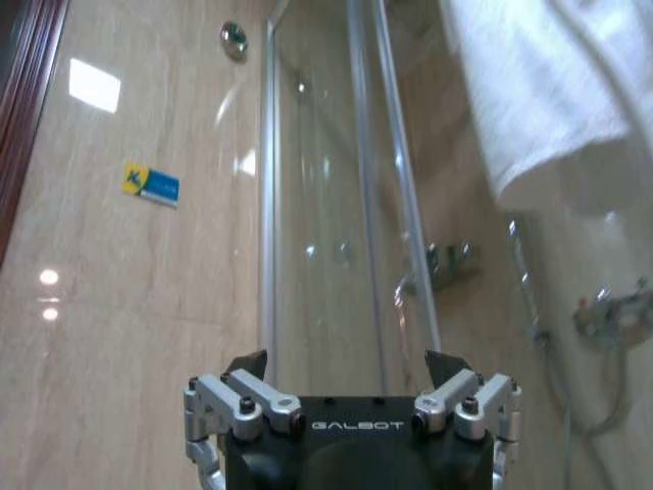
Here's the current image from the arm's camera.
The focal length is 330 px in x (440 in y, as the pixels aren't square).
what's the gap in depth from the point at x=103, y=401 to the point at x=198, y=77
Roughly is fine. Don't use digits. Thirty-three centimetres.
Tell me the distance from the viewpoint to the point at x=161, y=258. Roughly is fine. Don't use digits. Seventy-seven centimetres.
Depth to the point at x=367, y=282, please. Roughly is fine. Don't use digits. Sixty-three centimetres.
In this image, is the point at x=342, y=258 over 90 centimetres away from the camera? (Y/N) N.
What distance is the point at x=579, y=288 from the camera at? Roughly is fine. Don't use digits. One hundred four centimetres.
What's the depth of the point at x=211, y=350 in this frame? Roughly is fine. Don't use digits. Seventy-eight centimetres.
